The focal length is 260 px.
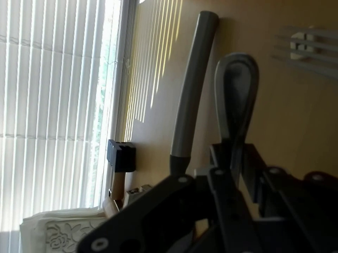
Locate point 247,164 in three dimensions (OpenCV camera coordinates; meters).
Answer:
(0.045, 0.022, 0.145)

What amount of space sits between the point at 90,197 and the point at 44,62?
353 mm

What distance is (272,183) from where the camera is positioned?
114 mm

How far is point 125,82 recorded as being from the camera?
641mm

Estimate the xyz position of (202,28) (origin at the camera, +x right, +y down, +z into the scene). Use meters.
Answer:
(0.036, -0.104, 0.271)

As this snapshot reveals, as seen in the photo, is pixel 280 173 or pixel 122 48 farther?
pixel 122 48

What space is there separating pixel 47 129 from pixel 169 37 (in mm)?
390

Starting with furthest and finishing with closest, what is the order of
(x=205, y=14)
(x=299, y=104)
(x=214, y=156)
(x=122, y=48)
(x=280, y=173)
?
(x=122, y=48), (x=205, y=14), (x=299, y=104), (x=214, y=156), (x=280, y=173)

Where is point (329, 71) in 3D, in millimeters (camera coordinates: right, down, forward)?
(99, -34, 153)

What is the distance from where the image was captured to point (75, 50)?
2.015 feet

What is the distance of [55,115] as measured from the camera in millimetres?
630

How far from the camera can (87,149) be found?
0.672m

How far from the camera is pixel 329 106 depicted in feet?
0.503

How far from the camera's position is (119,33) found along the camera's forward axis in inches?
24.70

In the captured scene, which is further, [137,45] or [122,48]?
[122,48]

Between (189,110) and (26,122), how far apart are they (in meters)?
0.477

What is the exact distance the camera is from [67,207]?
2.253ft

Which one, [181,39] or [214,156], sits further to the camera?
[181,39]

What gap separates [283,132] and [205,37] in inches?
5.47

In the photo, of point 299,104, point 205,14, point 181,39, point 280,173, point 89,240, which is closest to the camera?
point 89,240

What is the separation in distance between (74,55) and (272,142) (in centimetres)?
54.5

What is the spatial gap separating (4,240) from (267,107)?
715 mm

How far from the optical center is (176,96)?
14.45 inches
